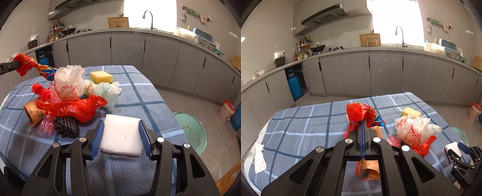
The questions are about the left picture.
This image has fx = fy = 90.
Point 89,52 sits 1.19 m from the camera.
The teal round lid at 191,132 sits 0.34 m from the camera.
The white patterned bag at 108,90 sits 0.19 m from the camera.
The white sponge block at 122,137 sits 0.11 m from the camera.
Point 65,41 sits 1.14 m from the camera.
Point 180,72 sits 0.98 m from the camera.
